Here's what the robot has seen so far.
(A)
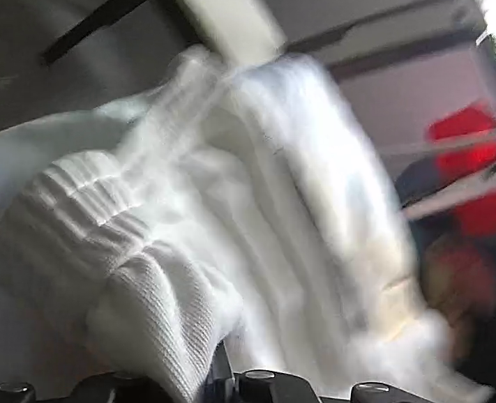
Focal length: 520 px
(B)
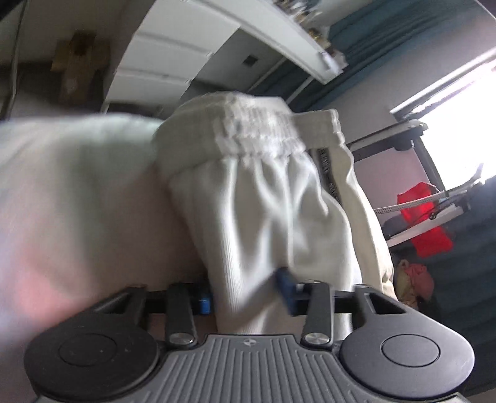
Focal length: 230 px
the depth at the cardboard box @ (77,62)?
Its depth is about 62cm.
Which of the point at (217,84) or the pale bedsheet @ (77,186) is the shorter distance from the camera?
The pale bedsheet @ (77,186) is the nearer one.
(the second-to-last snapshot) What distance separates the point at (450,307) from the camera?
147cm.
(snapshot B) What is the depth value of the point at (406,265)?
The point at (406,265) sits about 109cm away.
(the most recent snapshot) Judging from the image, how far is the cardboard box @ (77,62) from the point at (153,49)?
About 38cm.
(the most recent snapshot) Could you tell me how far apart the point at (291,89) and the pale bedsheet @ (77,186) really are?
About 164cm, straight-line.
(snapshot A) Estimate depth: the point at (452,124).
The camera is 139cm from the point at (452,124).
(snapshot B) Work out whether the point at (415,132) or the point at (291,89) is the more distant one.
That's the point at (291,89).
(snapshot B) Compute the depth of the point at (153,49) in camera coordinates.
The point at (153,49) sits about 65cm away.
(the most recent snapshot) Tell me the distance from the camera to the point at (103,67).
That's 70cm.
